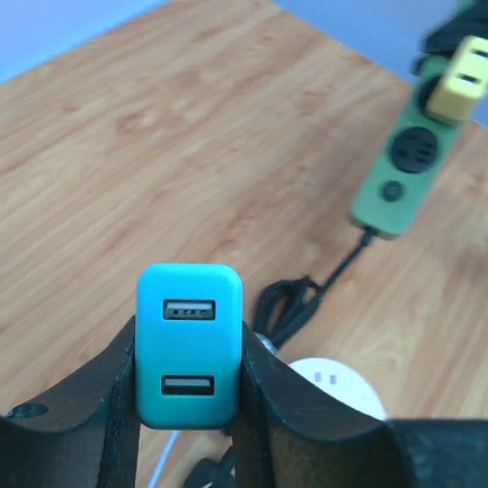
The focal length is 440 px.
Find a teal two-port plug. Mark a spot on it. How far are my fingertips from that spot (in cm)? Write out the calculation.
Where the fingertips would meet: pixel (187, 334), depth ≈ 14.9 cm
Teal two-port plug: pixel (189, 303), depth ≈ 10.3 cm
Forward = object depth - fingertip depth = 10.3 - 14.9 = -4.6 cm
Right of the fingertips ≈ 0.1 cm
Down from the fingertips ≈ -1.3 cm
Total distance = sqrt(forward^2 + right^2 + down^2) = sqrt((-4.6)^2 + 0.1^2 + (-1.3)^2) = 4.8 cm
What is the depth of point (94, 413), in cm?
7.5
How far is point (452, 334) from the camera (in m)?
0.425
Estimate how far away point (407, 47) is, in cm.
65.3
